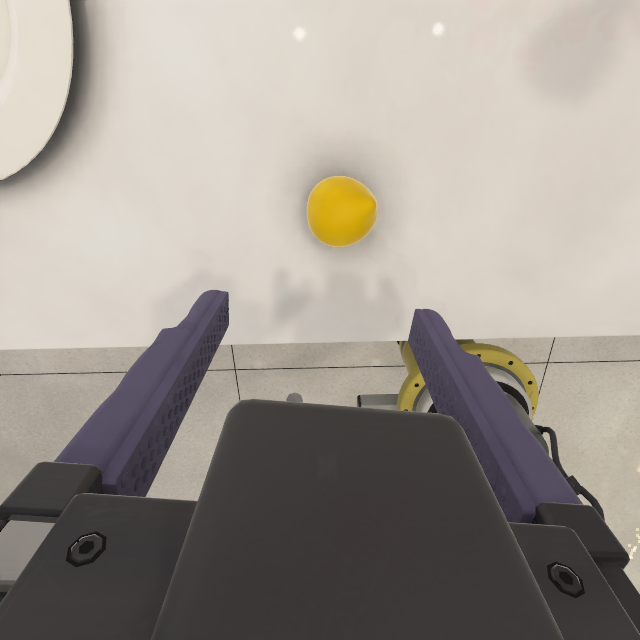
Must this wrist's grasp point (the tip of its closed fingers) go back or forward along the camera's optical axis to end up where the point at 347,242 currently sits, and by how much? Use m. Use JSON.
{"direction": "forward", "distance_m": 0.141}

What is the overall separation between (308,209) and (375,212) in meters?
0.05

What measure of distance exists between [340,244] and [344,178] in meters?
0.05

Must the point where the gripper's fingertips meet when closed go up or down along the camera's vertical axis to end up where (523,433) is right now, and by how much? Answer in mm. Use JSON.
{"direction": "down", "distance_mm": 31}

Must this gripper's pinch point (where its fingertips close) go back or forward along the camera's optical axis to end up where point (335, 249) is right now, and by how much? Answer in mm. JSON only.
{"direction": "forward", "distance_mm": 189}

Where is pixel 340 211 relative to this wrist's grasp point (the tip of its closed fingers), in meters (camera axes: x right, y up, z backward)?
(0.015, 0.081, -0.120)

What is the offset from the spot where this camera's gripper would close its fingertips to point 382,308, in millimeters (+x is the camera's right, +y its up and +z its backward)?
(63, 10, -216)

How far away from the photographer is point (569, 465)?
5.679 feet

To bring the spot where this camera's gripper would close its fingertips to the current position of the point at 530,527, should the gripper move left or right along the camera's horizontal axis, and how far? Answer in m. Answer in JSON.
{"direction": "right", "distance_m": 0.034}

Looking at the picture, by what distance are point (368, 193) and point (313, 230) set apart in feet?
0.17

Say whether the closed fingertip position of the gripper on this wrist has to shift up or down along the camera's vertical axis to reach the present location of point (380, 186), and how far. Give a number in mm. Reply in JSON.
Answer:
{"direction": "up", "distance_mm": 116}

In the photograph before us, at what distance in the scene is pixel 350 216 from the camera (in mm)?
289

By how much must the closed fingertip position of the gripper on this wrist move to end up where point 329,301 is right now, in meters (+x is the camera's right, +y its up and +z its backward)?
(0.009, 0.017, -0.213)

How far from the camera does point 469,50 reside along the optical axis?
28.9cm

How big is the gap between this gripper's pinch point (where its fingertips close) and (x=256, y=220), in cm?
20.7

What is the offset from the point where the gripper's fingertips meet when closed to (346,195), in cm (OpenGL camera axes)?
(2.0, 9.3, -11.9)

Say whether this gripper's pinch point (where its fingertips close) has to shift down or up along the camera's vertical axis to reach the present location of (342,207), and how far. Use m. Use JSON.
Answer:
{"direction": "up", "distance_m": 0.084}

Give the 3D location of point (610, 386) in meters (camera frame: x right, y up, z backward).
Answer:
(1.178, -0.270, -1.536)

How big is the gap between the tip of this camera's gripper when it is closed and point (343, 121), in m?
0.22

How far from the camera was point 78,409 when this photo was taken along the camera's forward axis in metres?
1.59
